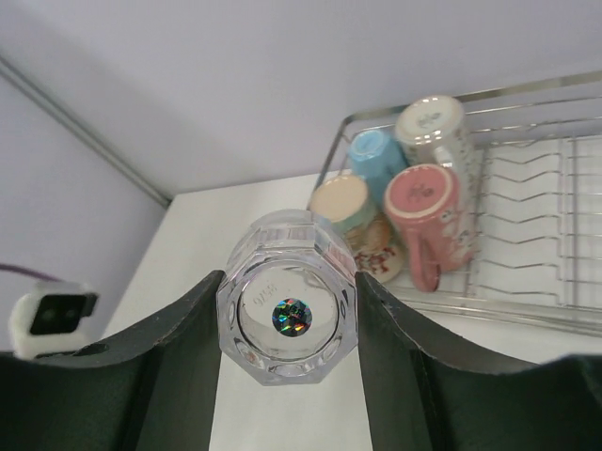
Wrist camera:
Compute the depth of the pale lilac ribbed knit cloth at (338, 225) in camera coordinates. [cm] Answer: The camera can't see the pale lilac ribbed knit cloth from here.
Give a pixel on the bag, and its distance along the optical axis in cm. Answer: I can't see the bag here.
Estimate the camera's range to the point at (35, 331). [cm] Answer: ~30.6cm
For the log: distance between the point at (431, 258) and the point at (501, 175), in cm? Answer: ~20.3cm
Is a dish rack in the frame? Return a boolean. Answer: true
